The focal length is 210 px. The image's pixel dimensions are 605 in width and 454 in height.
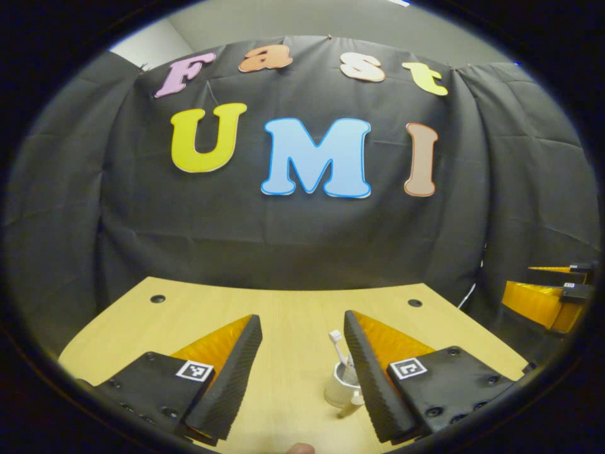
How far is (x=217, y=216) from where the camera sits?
0.61 m

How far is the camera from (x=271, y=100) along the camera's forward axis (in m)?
0.50

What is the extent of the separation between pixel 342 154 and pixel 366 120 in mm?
158

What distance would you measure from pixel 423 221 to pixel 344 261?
0.32 meters

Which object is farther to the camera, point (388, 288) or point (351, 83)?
point (388, 288)

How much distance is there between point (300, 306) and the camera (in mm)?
557

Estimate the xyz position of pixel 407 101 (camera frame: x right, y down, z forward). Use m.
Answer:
(0.358, -0.492, 0.495)

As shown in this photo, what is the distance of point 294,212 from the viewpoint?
0.61 m

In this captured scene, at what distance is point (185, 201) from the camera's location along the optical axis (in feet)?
1.94

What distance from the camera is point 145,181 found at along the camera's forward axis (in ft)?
1.86

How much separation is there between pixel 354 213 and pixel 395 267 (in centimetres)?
26.3

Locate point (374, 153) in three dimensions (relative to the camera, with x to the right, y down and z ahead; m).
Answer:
(0.219, -0.258, 0.557)

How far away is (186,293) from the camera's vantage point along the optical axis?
1.860 ft

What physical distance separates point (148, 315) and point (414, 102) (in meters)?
1.16

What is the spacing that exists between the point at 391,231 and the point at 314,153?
36.5 centimetres

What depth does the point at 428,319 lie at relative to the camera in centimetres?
46.7

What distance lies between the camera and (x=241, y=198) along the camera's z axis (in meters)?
0.59

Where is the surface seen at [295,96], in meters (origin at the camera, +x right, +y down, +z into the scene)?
(-0.020, -0.452, 0.497)

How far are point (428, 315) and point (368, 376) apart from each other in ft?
1.99
